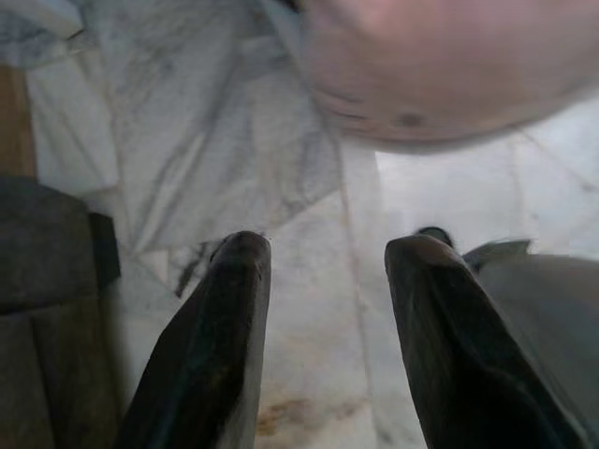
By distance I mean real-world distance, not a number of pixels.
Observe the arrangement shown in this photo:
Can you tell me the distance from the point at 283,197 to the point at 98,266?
35.0cm

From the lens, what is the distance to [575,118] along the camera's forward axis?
1.785 ft

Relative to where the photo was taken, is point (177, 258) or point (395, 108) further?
point (177, 258)

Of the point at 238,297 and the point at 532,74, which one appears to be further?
the point at 532,74

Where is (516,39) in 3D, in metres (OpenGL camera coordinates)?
(0.190, 0.163, -0.333)

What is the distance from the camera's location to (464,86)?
0.391 metres

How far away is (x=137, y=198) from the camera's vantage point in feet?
2.340

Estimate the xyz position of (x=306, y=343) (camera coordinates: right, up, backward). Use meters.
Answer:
(0.007, -0.203, -0.634)

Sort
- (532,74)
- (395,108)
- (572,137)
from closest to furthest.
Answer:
(532,74)
(395,108)
(572,137)

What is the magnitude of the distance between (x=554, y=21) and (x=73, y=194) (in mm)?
814

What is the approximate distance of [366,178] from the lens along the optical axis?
0.611 m

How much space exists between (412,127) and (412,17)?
17.8cm

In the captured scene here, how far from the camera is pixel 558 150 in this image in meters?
0.550

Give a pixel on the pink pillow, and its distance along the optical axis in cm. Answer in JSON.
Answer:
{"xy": [449, 71], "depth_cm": 37.0}

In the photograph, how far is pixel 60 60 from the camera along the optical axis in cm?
78.3

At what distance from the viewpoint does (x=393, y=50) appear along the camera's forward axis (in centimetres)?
35.4

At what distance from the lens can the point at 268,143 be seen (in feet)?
2.125

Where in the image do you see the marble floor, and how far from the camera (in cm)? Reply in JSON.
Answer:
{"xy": [187, 139], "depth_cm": 68.5}

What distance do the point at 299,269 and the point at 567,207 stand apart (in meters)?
0.416
